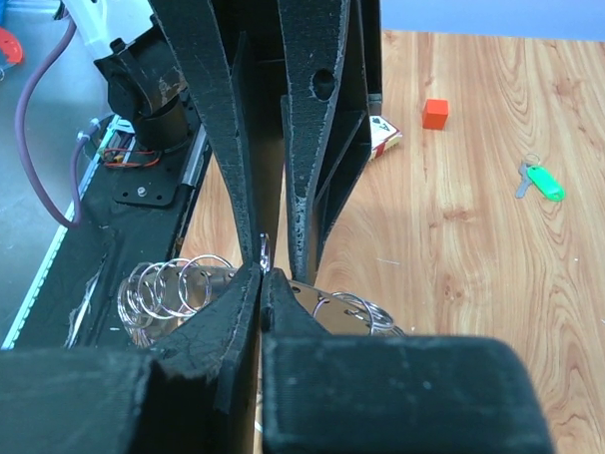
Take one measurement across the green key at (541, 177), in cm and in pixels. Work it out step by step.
Real size ≈ 4.7 cm
Opposite edges: (531, 166), (560, 199)
Size in the image = sqrt((560 - 531)^2 + (199 - 166)^2) = 44 px
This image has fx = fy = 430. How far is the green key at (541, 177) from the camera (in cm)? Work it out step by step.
Distance = focal length * real size / size in the image = 430 * 4.7 / 44 = 45.9 cm
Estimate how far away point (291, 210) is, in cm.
15.2
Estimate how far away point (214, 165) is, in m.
0.510
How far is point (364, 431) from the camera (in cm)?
3.0
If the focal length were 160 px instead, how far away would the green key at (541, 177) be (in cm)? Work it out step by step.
Distance = focal length * real size / size in the image = 160 * 4.7 / 44 = 17.1 cm
